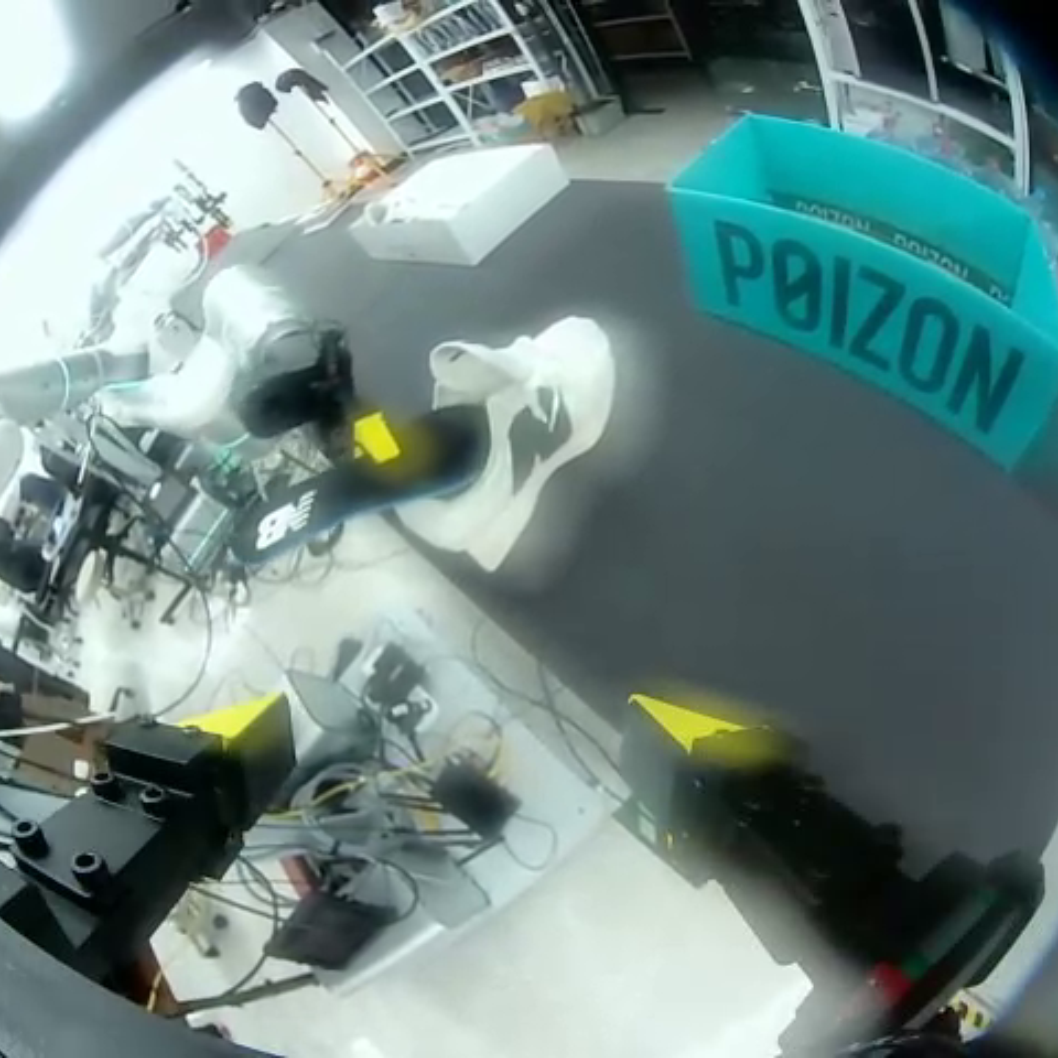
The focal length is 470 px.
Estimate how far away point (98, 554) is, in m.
2.19
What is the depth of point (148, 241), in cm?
178.2
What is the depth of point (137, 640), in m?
2.35
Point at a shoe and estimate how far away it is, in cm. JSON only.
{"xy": [545, 391], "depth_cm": 39.0}
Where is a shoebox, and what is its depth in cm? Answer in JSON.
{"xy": [450, 214], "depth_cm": 61.2}
